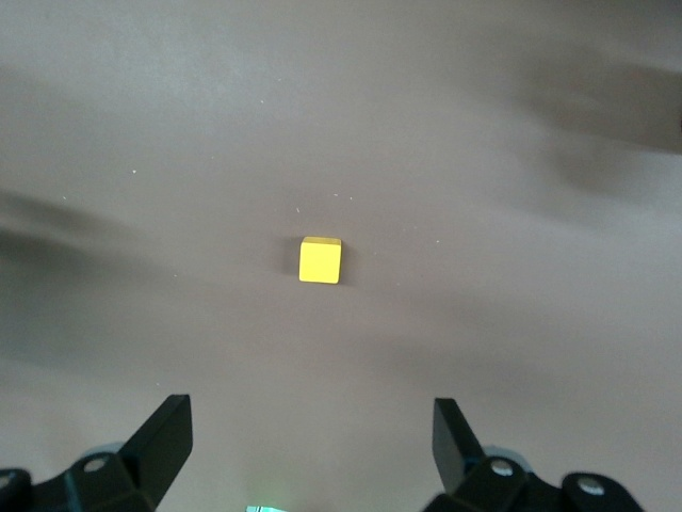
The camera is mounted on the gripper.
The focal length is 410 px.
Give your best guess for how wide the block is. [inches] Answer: 2.1
